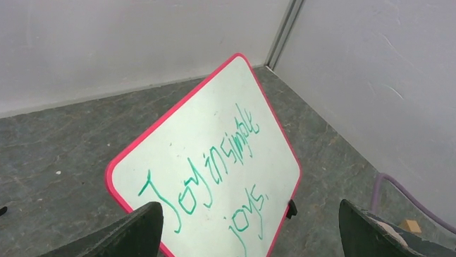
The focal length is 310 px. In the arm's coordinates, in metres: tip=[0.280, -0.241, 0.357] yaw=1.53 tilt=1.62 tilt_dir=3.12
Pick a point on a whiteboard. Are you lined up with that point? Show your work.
Whiteboard: at (210, 164)
Where the gripper would land if it went straight down: below the picture
Offset right in the picture ≈ 0.002 m
Offset up in the picture ≈ 0.204 m
Picture right, in the arm's axes = (cos(yaw), sin(yaw)) = (cos(1.53), sin(1.53)) = (0.041, 0.999)
Picture up, in the arm's axes = (-sin(yaw), cos(yaw)) = (-0.999, 0.041)
Move = offset right · picture right + offset up · picture up = 0.002 · (0.041, 0.999) + 0.204 · (-0.999, 0.041) = (-0.204, 0.010) m
Target = tip + move = (0.280, -0.241) + (-0.204, 0.010) = (0.076, -0.231) m
Length of the move = √((-0.204)² + 0.010²) = 0.204 m
Lined up (within 0.02 m)? 0.204 ≥ 0.02, so no
